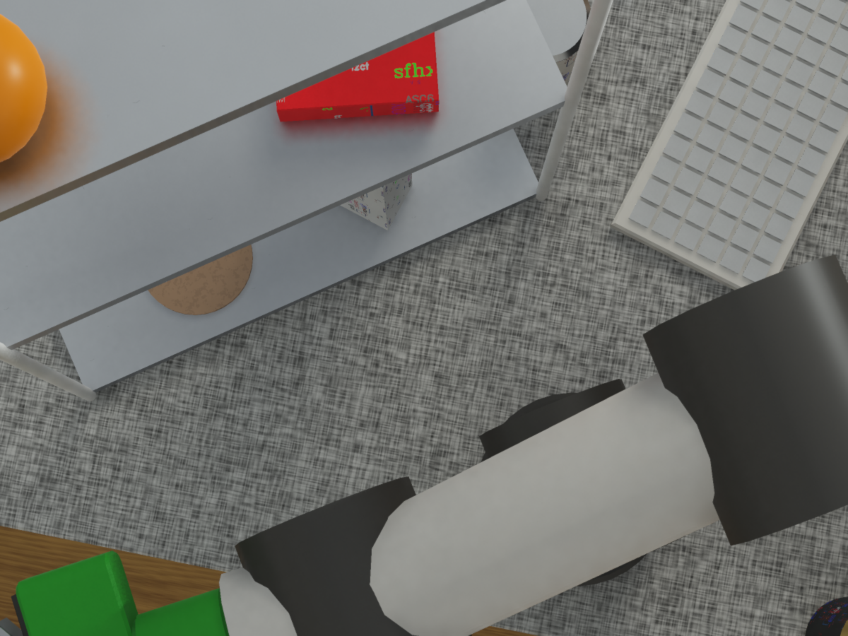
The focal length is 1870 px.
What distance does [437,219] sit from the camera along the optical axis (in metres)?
1.407

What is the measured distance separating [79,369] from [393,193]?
27.7cm

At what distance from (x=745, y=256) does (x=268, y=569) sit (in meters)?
0.524

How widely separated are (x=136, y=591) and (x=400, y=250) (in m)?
0.805

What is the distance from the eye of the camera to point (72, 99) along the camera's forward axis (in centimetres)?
83.0

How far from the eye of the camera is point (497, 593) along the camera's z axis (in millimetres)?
999

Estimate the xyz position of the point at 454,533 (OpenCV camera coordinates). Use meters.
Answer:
(0.016, 0.116, 1.000)

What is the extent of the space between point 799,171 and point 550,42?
0.232 meters

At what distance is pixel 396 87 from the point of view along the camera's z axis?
1097mm

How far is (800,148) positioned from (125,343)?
0.529m

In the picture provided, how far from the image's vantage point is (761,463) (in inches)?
35.83

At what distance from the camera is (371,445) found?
1400 mm

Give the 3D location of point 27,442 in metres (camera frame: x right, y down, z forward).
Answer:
(-0.298, 0.094, 1.401)

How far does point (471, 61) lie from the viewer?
112.8cm

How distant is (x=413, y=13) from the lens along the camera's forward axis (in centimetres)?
83.5

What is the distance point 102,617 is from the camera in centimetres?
105.4

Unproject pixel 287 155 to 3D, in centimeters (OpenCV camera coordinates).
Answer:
(-8.2, -9.8, 112.0)

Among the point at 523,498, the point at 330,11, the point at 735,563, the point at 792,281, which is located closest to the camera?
the point at 330,11

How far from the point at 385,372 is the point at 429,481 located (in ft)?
0.289

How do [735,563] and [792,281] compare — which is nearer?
[792,281]

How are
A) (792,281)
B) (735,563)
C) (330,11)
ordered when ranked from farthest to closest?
(735,563), (792,281), (330,11)

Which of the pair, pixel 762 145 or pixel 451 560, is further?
pixel 762 145
